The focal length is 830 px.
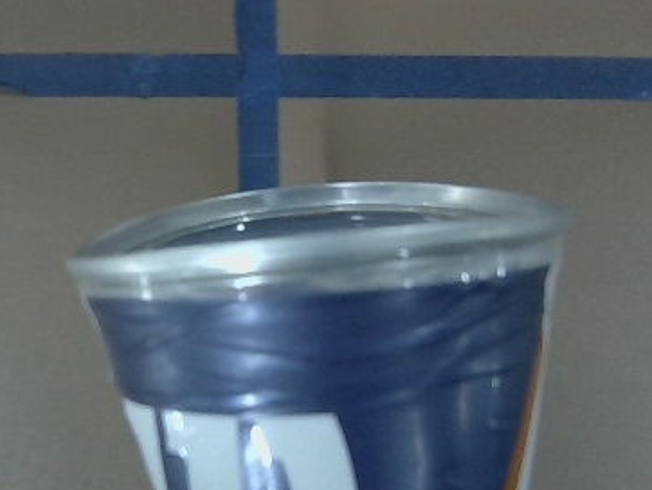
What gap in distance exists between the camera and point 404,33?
19.5 cm

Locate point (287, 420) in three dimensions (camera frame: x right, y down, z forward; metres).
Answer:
(-0.005, 0.025, 0.116)

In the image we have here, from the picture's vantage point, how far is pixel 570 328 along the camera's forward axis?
20.4 cm

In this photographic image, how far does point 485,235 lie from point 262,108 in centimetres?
7.8

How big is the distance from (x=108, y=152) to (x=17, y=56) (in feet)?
0.095

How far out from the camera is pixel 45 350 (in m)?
0.196

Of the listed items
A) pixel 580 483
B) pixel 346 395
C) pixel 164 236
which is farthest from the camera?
pixel 580 483

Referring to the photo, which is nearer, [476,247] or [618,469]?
[476,247]

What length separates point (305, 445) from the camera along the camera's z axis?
115 mm

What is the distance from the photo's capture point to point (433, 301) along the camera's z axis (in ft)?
0.399

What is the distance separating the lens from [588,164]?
0.201 metres

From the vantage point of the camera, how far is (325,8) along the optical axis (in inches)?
7.59

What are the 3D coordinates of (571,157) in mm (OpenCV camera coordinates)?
(58, -20, 200)

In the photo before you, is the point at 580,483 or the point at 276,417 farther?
the point at 580,483

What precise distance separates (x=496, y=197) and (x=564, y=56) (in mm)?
35

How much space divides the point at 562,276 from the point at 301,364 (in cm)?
10.4

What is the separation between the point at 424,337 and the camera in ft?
0.395

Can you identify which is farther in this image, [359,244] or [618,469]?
[618,469]

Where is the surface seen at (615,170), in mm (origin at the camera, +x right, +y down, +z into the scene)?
(68, -17, 201)

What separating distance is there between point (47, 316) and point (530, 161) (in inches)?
4.72

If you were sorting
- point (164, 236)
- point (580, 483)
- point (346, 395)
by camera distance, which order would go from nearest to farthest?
point (346, 395) → point (164, 236) → point (580, 483)

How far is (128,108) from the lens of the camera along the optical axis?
0.192m

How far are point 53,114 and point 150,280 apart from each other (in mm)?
84
